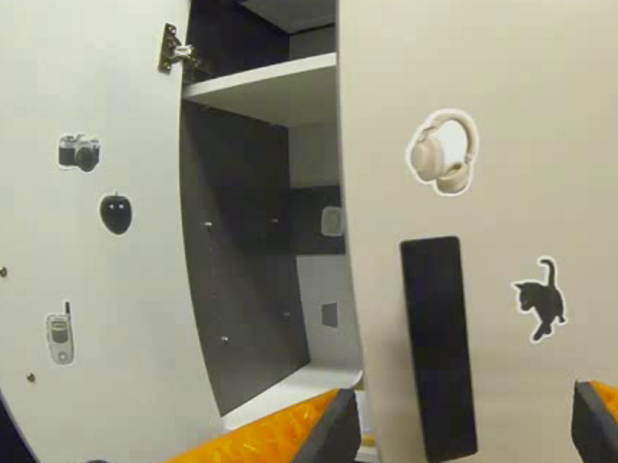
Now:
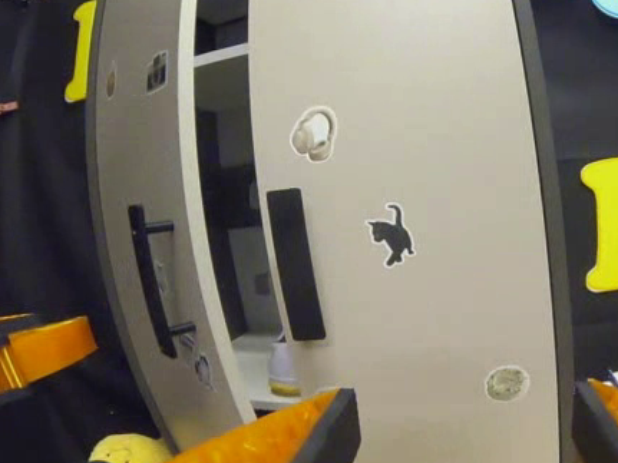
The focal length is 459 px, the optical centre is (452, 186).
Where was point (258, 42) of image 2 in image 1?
[353, 47]
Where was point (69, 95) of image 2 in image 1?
hidden
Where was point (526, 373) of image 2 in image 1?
out of view
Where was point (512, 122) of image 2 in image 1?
out of view
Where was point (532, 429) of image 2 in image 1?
out of view
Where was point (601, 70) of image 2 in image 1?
out of view
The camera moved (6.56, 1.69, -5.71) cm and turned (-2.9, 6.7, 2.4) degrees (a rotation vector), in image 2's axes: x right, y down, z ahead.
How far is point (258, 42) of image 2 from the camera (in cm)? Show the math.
Same point in image 1: (353, 47)
Lens distortion: too large to triangulate
Depth by eye ≈ 40.0 cm
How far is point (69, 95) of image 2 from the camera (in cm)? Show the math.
Same point in image 1: hidden, so can't triangulate
Depth by eye ≈ 87.8 cm
